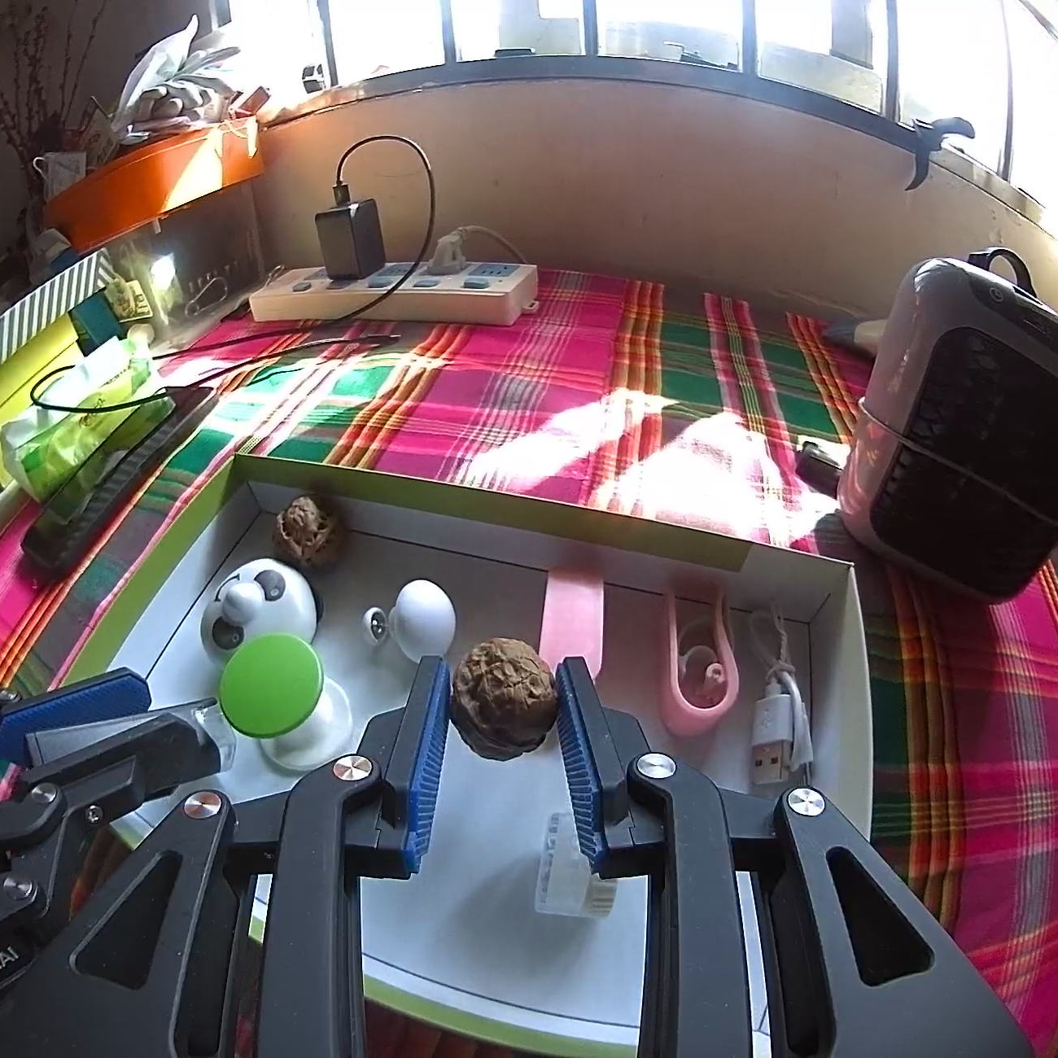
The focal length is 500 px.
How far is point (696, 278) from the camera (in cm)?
39.2
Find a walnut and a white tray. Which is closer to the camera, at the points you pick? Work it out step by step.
Walnut: pixel (504, 707), depth ≈ 10.4 cm
White tray: pixel (837, 650), depth ≈ 12.8 cm
Comparison: 10.4 < 12.8
Answer: walnut
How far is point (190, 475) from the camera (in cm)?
24.1
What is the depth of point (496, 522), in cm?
17.0
